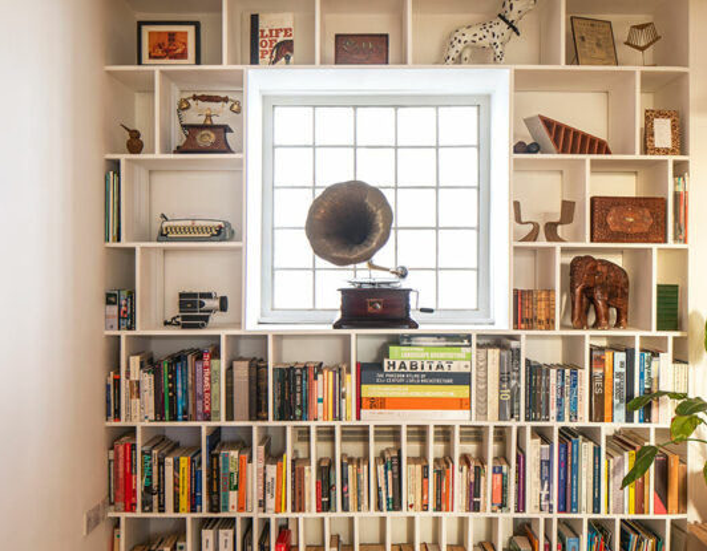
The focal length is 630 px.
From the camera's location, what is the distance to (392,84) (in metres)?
2.98

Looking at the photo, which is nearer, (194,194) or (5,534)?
(5,534)

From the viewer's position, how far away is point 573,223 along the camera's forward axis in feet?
9.60

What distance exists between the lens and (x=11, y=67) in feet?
6.88

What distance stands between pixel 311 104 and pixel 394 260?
88 cm

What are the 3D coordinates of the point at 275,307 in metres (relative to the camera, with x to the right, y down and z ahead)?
(-0.39, 0.16, 3.22)

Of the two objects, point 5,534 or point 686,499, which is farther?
point 686,499

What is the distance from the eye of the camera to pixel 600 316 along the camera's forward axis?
9.00ft

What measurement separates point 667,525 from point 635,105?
1838 millimetres

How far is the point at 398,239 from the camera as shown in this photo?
320cm

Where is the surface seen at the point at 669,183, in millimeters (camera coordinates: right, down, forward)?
(1367, -396, 2709)

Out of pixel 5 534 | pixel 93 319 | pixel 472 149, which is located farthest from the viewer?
pixel 472 149

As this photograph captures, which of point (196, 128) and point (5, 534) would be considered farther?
point (196, 128)

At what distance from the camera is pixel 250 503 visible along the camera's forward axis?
278cm

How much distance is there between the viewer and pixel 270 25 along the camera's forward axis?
290cm

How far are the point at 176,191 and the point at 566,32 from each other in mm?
1987

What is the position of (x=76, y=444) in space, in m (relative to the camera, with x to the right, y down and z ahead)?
(-1.09, 0.67, 2.52)

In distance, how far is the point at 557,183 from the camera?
303 cm

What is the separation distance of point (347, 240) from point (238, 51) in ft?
3.57

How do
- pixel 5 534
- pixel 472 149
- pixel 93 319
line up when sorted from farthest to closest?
pixel 472 149 > pixel 93 319 > pixel 5 534

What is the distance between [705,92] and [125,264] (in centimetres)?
277

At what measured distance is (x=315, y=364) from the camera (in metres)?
2.86

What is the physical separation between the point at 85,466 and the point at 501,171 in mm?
2193
